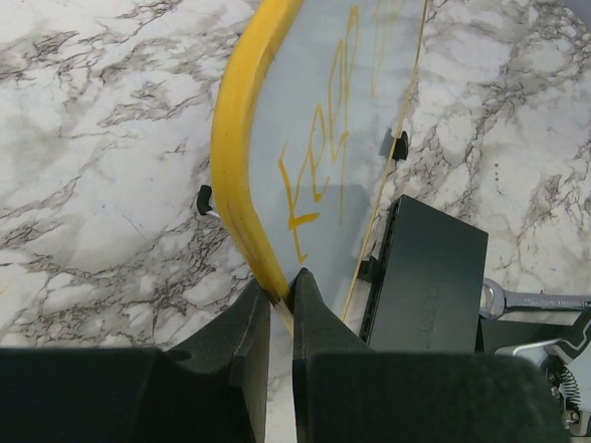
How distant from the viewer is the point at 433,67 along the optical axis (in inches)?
19.19

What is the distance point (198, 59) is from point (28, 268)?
0.242 meters

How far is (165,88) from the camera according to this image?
37.0cm

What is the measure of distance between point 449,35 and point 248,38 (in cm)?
53.4

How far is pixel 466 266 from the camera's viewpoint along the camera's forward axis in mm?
366

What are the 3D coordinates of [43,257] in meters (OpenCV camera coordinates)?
(-0.187, 0.027, 0.292)

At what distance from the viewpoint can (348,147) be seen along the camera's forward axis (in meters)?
0.173

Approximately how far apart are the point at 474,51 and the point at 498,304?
34.2 centimetres

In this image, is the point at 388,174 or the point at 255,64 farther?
the point at 388,174

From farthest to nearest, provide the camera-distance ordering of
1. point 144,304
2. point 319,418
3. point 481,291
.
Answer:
point 481,291 → point 144,304 → point 319,418

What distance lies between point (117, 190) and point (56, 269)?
0.076 metres

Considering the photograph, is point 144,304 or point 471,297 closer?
point 144,304

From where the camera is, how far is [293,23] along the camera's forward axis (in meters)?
0.087

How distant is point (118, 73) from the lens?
1.187ft

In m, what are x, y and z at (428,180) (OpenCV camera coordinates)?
(0.144, -0.044, 0.423)

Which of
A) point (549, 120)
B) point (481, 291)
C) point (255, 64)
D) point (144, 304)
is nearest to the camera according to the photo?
point (255, 64)

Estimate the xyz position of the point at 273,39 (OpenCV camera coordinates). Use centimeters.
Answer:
(-0.4, -3.5, 7.7)

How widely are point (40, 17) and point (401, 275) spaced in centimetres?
39.6

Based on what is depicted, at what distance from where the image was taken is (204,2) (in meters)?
0.420

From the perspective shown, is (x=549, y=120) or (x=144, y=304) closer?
(x=144, y=304)

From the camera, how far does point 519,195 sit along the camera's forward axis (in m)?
0.453

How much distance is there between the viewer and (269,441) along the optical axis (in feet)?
0.958

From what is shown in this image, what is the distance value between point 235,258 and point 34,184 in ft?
0.545
